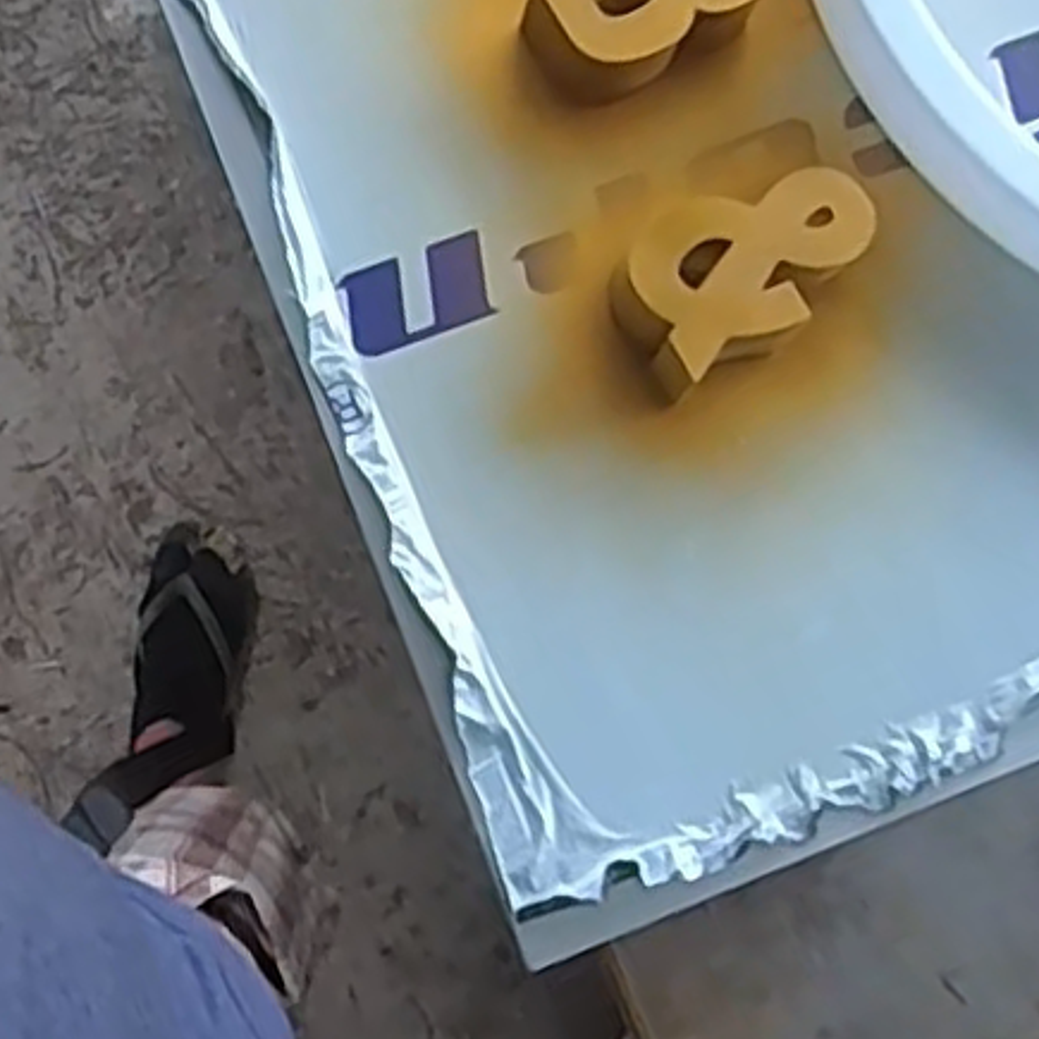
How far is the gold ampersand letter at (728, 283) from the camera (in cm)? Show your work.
Edge pixels: (621, 332), (870, 198)
Physical size ≈ 12.7 cm
Size in pixels = √((870 - 621)² + (332 - 198)²) = 283 px
Focal length ≈ 1330 px
Distance from the camera = focal length × physical size / size in pixels = 1330 × 12.7 / 283 = 59.7 cm
